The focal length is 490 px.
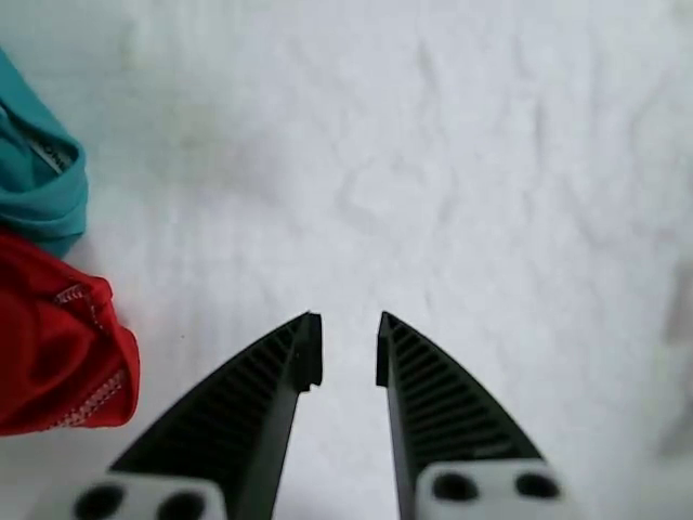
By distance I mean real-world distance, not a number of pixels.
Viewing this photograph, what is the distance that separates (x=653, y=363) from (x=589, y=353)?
0.082 feet

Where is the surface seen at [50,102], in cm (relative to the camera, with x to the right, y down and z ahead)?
(-8.6, -4.6, 14.9)

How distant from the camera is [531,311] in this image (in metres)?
0.173

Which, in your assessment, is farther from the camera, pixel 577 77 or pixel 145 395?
pixel 145 395

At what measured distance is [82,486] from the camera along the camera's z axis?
7.1cm

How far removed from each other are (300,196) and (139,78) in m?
0.059

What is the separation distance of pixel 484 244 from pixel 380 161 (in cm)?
4.5

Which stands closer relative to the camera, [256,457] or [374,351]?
[256,457]

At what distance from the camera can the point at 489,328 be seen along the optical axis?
17.6 centimetres

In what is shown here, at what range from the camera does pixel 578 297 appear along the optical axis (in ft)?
0.561

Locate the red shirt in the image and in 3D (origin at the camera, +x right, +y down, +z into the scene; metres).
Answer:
(54,358), at (-0.086, 0.032, 0.152)

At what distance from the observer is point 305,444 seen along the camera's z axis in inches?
7.71

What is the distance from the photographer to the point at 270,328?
177mm

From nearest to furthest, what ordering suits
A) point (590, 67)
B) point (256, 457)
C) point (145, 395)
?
point (256, 457), point (590, 67), point (145, 395)

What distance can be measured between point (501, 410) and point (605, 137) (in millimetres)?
102

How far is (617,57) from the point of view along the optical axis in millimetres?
144

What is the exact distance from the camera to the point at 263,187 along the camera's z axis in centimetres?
15.8

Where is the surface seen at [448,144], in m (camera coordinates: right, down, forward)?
(0.035, -0.034, 0.153)
